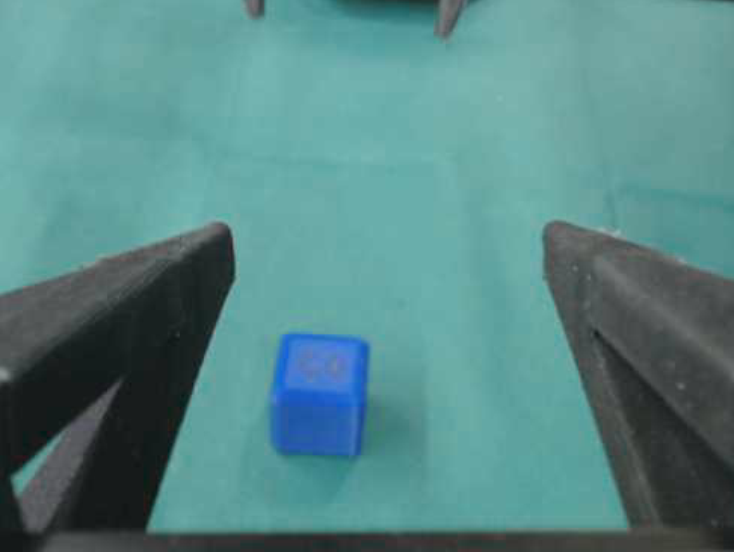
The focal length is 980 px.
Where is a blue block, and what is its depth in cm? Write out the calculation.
Position in the image: (320, 384)
Opposite edges: (316, 454), (321, 336)
Size in pixels = sqrt((321 - 316)**2 + (454 - 336)**2) = 118 px
True size ~ 5.0 cm
Depth = focal length * true size / size in pixels = 980 * 5.0 / 118 = 41.5 cm
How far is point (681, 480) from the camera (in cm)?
11.8
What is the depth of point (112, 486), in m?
0.119
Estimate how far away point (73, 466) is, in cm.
12.0
